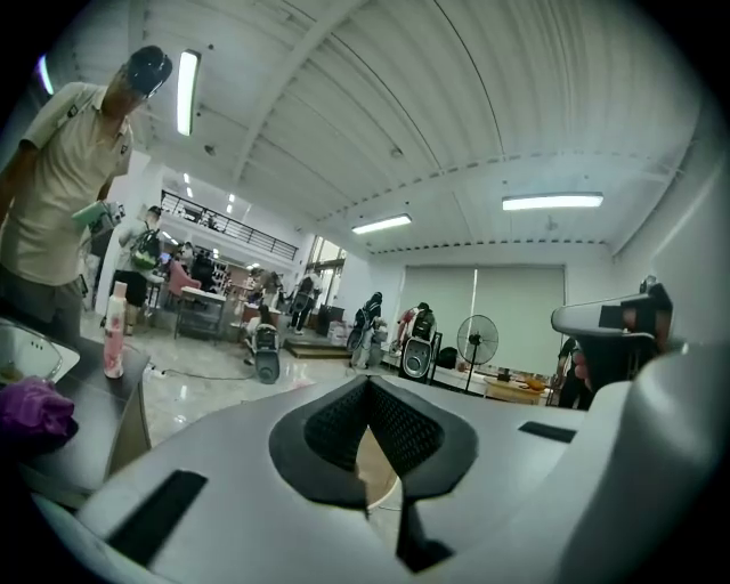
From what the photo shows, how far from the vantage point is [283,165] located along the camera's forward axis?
2050 millimetres

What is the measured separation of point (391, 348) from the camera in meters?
3.318

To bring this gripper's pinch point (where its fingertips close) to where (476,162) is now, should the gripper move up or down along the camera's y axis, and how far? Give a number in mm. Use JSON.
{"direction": "up", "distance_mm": 1443}

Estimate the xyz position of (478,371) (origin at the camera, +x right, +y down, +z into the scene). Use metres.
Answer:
(2.145, 1.538, 2.753)

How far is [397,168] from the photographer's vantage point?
1823mm

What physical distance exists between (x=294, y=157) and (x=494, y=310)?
417.8cm

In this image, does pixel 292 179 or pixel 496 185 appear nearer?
pixel 496 185

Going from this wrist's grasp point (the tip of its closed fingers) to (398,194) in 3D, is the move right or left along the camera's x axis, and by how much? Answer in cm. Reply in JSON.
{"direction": "right", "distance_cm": 46.5}

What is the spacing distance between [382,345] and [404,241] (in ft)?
7.623

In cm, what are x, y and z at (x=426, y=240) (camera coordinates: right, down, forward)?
(127.7, -107.0, 344.8)

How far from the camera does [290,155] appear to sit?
1.850 metres

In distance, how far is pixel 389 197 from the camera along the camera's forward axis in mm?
2375

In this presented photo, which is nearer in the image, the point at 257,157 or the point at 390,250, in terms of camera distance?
the point at 257,157

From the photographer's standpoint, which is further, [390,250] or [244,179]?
[390,250]

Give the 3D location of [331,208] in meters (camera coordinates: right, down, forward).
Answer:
(-0.646, -1.560, 3.033)

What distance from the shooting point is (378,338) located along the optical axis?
141.14 inches

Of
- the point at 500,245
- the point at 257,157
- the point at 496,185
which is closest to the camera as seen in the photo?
the point at 496,185

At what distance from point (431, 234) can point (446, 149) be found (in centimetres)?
184.7

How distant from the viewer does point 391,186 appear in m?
2.167

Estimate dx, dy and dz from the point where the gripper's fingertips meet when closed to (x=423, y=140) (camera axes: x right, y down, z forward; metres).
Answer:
(0.578, -1.566, 1.250)

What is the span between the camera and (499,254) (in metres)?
2.802

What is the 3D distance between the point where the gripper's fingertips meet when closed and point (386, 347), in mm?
3440

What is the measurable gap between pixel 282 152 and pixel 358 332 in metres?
3.199

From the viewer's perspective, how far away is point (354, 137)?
149.1 centimetres

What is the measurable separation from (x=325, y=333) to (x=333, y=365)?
1.446 metres

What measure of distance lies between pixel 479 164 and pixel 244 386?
3487 millimetres

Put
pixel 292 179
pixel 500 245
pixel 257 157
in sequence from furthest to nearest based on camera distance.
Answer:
pixel 500 245 → pixel 292 179 → pixel 257 157
